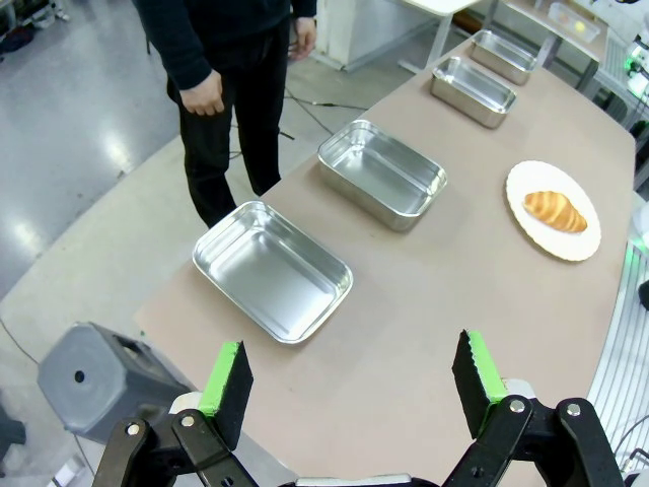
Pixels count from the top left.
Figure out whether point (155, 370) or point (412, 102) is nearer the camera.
point (412, 102)

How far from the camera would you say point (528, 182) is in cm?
62.3 centimeters

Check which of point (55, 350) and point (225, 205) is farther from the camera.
point (225, 205)

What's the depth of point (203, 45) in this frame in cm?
69.8 centimeters

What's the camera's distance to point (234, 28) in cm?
69.8 centimeters

